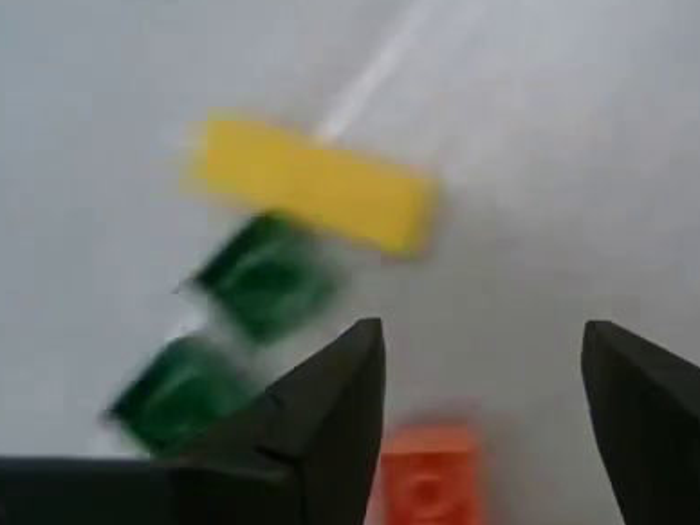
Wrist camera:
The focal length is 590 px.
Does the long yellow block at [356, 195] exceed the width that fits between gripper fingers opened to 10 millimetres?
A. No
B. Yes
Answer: B
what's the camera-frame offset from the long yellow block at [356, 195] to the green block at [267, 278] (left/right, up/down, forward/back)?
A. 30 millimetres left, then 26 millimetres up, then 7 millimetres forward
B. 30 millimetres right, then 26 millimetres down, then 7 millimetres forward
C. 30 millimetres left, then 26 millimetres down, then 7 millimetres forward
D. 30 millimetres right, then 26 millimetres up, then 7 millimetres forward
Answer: C
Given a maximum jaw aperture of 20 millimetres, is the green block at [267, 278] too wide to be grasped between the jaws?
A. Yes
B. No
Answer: A
